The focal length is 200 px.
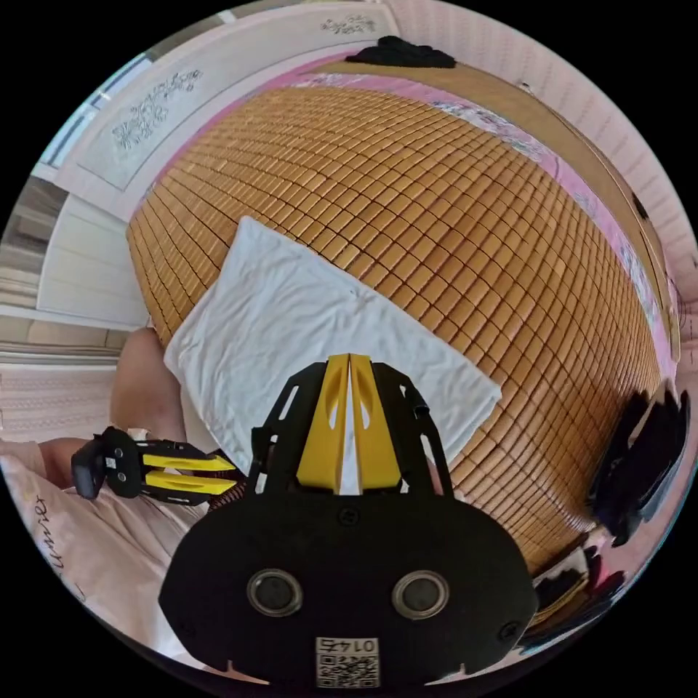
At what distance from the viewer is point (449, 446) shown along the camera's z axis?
0.20 m

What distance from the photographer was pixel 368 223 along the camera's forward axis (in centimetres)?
22.4

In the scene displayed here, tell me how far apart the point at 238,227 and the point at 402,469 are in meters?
0.34

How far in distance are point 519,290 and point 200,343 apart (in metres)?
0.44

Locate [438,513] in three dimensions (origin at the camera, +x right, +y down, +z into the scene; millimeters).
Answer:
(24, 42, 43)

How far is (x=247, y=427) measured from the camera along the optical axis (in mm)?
239

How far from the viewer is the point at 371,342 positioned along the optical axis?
0.713 feet

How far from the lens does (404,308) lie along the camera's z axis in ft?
0.72

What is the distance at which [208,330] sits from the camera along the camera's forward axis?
0.25m

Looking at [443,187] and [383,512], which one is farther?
[443,187]

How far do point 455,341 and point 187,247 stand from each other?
0.46 meters

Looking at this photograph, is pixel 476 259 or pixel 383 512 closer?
pixel 383 512

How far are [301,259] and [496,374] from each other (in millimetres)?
269

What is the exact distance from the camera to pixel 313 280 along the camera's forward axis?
227 millimetres

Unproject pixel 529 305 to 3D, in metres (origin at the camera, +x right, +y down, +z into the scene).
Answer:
(0.224, -0.066, 0.193)

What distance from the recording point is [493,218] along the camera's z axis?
19.8 cm

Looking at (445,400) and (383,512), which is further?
(445,400)

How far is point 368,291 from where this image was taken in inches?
8.56

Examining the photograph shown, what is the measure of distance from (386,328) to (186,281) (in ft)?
1.11

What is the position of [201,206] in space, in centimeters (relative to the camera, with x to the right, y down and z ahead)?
(-29.7, -30.0, 27.2)

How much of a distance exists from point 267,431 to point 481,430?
23.0cm
